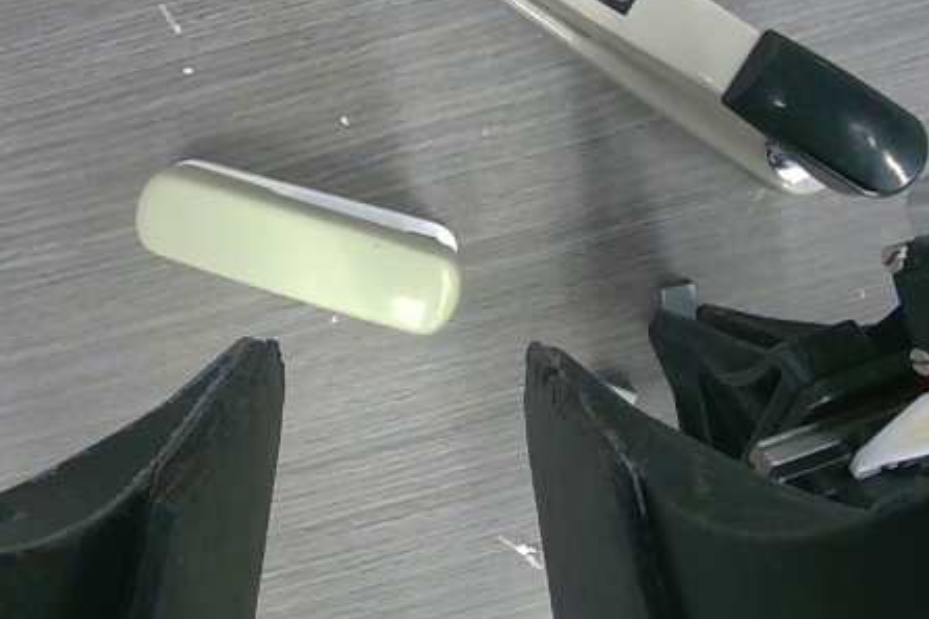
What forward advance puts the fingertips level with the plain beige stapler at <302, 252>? Roughly 8 centimetres.
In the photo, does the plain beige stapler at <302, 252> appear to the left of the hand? Yes.
